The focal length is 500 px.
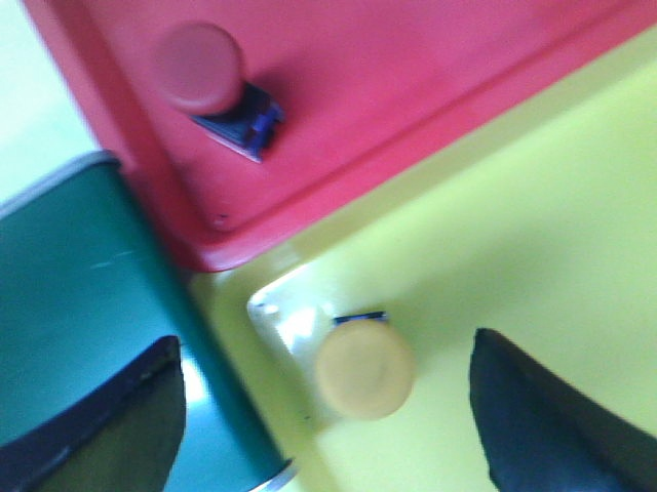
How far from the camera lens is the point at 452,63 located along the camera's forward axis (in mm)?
278

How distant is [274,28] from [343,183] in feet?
0.357

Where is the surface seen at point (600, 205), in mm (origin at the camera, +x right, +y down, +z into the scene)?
(143, -15, 264)

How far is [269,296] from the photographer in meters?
0.275

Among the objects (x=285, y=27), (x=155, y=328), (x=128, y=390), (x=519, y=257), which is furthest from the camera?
(x=285, y=27)

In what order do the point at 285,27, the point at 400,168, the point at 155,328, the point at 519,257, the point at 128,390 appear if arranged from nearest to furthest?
1. the point at 128,390
2. the point at 155,328
3. the point at 400,168
4. the point at 519,257
5. the point at 285,27

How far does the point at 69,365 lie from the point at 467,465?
0.640ft

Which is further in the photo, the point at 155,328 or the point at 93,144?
the point at 93,144

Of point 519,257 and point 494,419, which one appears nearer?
point 494,419

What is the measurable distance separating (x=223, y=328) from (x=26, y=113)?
7.06 inches

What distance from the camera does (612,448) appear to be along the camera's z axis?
0.070 metres

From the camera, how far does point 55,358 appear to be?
0.210 m

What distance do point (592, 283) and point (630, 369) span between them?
0.149 ft

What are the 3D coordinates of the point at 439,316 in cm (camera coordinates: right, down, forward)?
(6.0, 4.3, 26.6)

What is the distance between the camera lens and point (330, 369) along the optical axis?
0.195 meters

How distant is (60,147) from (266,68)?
0.419 ft

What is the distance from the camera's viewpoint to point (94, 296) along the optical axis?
0.691ft

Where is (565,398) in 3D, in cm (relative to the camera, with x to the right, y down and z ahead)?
(4.0, 2.7, 8.4)

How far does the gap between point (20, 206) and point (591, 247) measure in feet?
0.889

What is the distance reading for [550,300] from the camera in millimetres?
261

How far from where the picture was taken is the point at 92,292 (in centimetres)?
21.1

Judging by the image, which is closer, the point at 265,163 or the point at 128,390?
the point at 128,390

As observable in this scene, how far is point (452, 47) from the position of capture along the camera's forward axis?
0.279 m
